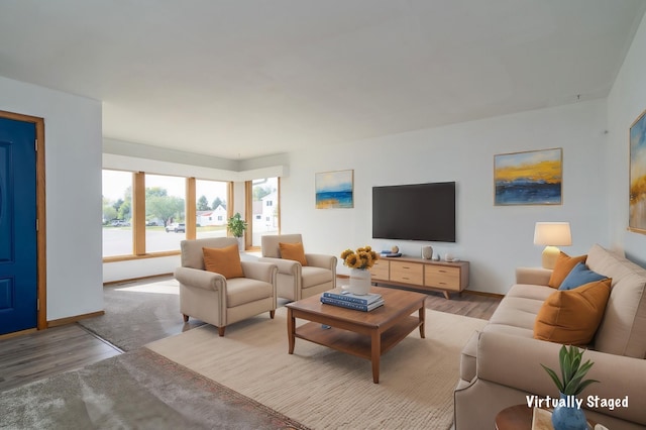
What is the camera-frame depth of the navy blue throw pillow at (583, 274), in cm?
220.3
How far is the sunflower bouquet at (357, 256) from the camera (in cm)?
292.2
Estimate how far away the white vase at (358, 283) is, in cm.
293.6
